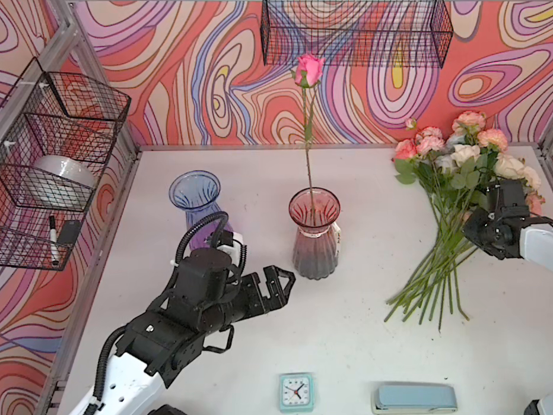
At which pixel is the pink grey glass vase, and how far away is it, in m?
(314, 211), 0.893 m
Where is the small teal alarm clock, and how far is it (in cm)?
(293, 386), 80.5 cm
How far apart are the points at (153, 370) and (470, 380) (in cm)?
60.7
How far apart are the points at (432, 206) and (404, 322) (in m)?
0.32
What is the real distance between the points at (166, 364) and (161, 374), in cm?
1.2
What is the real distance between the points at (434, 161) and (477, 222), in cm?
29.4
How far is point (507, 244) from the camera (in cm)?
72.4
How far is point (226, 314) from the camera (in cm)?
62.5
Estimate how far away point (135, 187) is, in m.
1.14
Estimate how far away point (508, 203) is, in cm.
77.5
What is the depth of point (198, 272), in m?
0.55
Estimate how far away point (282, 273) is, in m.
0.70
